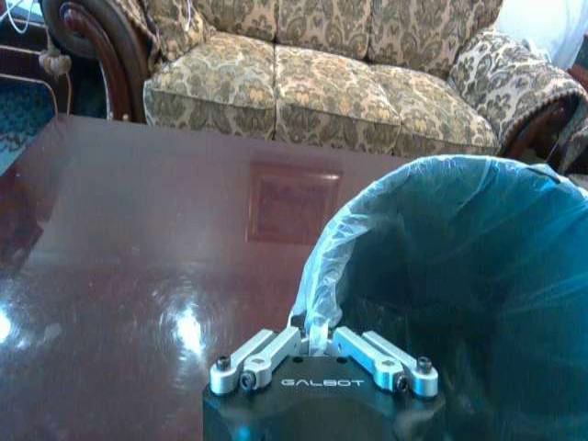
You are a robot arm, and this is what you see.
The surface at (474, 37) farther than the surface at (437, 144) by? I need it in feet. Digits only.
1.2

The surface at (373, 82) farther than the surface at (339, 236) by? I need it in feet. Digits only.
4.2

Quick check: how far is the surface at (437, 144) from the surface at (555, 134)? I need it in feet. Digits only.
2.0

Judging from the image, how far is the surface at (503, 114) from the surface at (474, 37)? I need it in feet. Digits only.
1.7

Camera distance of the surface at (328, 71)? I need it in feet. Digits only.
4.6

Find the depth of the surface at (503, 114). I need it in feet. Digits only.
4.5

